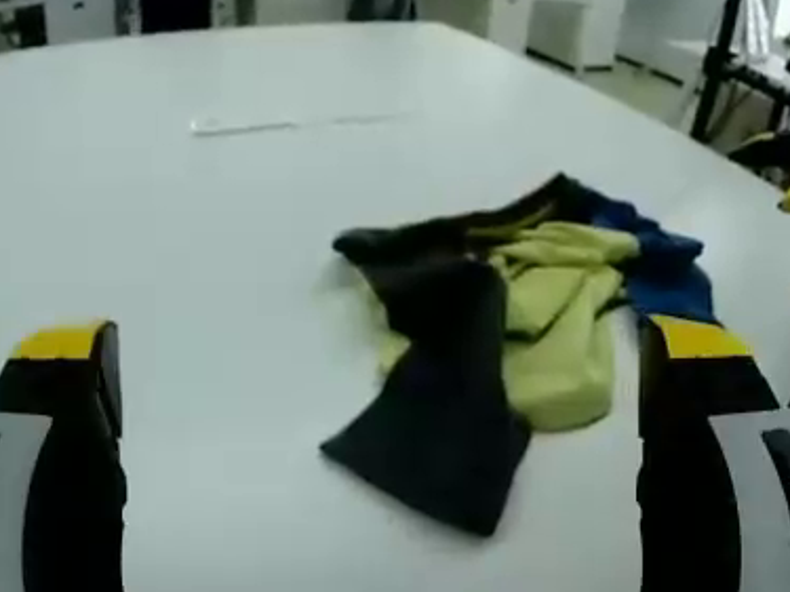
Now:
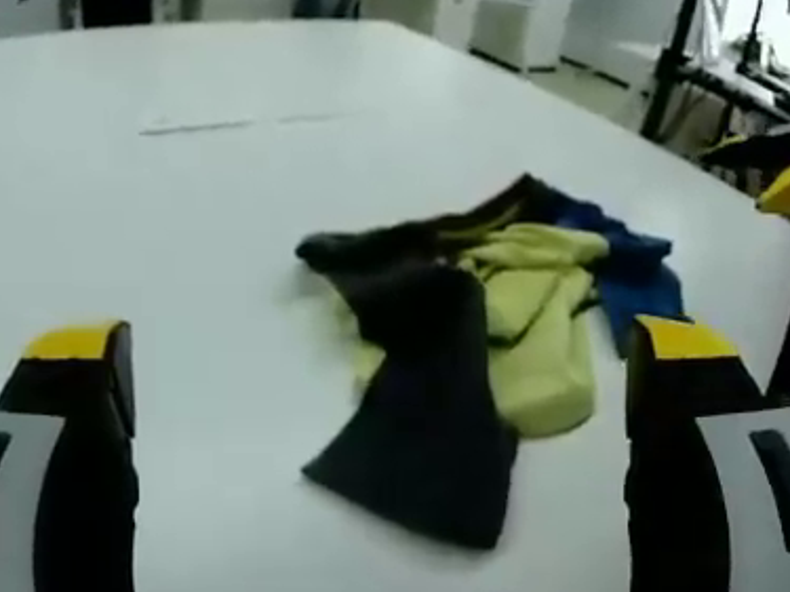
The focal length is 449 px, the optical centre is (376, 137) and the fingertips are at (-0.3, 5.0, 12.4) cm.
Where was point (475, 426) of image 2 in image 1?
[487, 417]
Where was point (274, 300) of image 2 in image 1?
[310, 291]
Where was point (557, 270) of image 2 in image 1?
[586, 269]
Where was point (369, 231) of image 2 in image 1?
[402, 226]
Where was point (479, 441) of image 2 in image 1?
[490, 432]
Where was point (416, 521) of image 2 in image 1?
[425, 504]
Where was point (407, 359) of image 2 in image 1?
[432, 349]
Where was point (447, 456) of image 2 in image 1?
[457, 442]
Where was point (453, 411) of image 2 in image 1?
[468, 402]
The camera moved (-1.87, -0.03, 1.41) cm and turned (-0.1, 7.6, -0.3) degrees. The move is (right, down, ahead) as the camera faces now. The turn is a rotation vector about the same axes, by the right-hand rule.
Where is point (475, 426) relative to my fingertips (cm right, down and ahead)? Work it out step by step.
Same point in image 1: (487, 417)
Lens distortion: significant, but it mostly cancels in the depth
With the camera's turn undone = (487, 417) rotated by (0.1, -7.6, 0.3) degrees = (424, 410)
Disparity in x = 424 − 475 = -51 px
Pixels from centre = 424 − 376 = 48 px
Depth = (focal length × move right − pixels from centre × move ahead) / disparity = (449 × (-1.87) − 48 × 1.41) / (-51) = (-839.63 − 67.68) / (-51) = -907.31 / (-51) = 17.8 cm
Right of the camera ≈ 4.7 cm
Down from the camera ≈ 13.8 cm
Offset = (right, down, depth) − fingertips = (4.7, 13.8, 17.8) − (-0.3, 5.0, 12.4) = (5.0, 8.8, 5.4) cm
Between the fingers? no
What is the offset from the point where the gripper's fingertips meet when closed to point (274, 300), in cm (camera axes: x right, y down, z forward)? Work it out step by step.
Same point in image 1: (310, 291)
Lens distortion: too large to triangulate
Depth by eye ≈ 28.0 cm
Right of the camera ≈ -6.8 cm
Down from the camera ≈ 10.9 cm
Offset = (right, down, depth) − fingertips = (-6.8, 10.9, 28.0) − (-0.3, 5.0, 12.4) = (-6.5, 5.9, 15.6) cm
Between the fingers? no
